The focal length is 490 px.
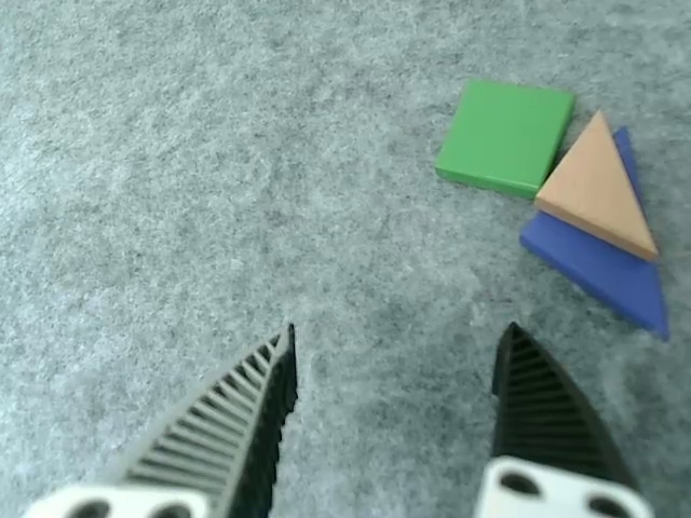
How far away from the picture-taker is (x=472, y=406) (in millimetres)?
144

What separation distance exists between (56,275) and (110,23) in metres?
0.141

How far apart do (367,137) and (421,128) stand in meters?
0.021

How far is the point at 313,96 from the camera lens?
202 millimetres

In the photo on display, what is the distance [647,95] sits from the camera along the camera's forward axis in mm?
164

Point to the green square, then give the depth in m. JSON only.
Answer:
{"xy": [506, 136], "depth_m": 0.163}

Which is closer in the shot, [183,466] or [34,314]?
[183,466]

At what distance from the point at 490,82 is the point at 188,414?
0.145 m

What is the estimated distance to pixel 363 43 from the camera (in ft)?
0.671

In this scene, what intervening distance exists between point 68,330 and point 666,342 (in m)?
0.211

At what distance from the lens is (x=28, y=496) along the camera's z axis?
18.0 cm

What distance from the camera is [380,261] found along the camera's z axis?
16.8cm

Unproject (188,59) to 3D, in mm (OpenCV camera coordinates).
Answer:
(-74, -95, 232)

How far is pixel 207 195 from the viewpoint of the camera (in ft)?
0.657

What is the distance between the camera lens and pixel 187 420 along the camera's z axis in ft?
0.293

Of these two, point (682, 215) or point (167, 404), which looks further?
point (167, 404)

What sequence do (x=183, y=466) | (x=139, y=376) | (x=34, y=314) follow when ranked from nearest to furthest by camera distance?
(x=183, y=466)
(x=139, y=376)
(x=34, y=314)

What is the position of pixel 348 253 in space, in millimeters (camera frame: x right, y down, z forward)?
(1, -3, 173)
